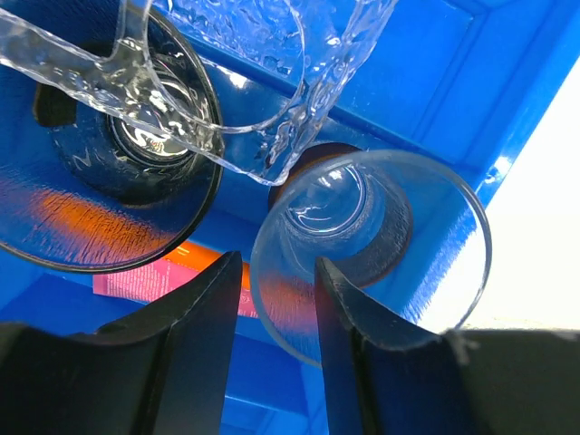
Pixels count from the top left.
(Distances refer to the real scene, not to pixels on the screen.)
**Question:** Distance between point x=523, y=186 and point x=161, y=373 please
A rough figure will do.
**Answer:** 0.26 meters

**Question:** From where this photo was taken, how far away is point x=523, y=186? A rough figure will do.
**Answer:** 0.24 meters

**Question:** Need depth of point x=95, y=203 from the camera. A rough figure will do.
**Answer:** 0.15 meters

